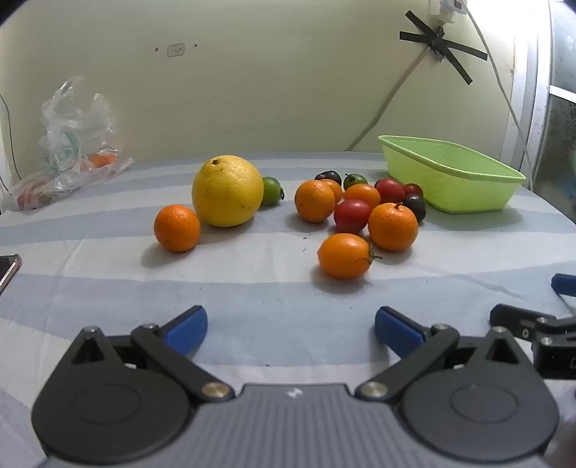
Is it wrong to say that the green tomato at pixel (272,191) sits right of the small mandarin at pixel (177,228) from the camera's point of view?
No
With pixel columns counted from the left edge, is the centre column minus the green basket at pixel (450,187)'s column positive or negative?
Negative
Suppose a cable pulls the orange tomato at pixel (345,256) and the green tomato at pixel (272,191) toward the lens at the same speed. Does the green tomato at pixel (272,191) arrive first?
No
If the image were flipped top to bottom before planning, on which side, left or right, would the small mandarin at pixel (177,228) appear?
Left
